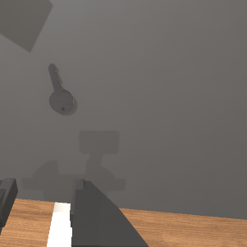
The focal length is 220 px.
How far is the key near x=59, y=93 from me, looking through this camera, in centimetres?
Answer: approx. 22.0 cm
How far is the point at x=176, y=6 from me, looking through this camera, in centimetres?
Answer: approx. 20.4 cm
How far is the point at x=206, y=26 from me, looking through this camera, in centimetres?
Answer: approx. 21.6 cm
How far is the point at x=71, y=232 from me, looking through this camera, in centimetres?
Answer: approx. 45.1 cm
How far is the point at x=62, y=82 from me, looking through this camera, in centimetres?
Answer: approx. 21.9 cm
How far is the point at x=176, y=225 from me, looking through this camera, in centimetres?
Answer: approx. 144.1 cm
